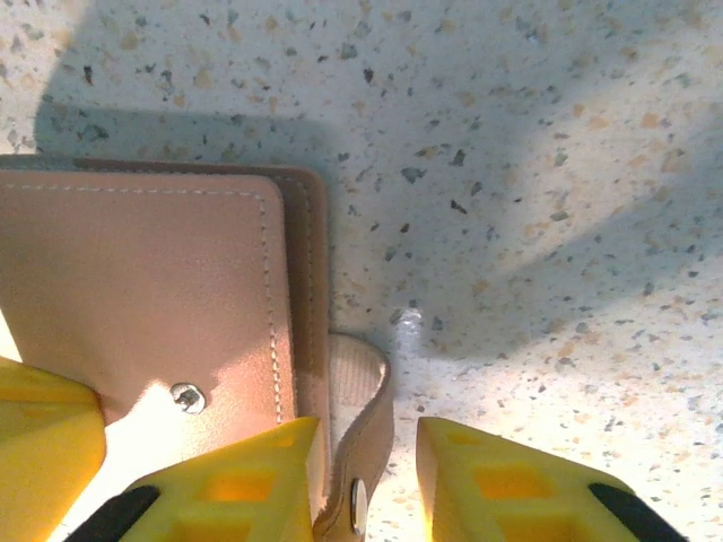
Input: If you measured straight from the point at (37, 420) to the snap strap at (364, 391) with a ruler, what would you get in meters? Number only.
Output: 0.069
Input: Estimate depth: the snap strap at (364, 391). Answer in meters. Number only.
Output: 0.111
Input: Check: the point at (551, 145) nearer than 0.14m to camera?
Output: Yes.
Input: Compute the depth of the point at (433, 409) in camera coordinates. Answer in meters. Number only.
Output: 0.116
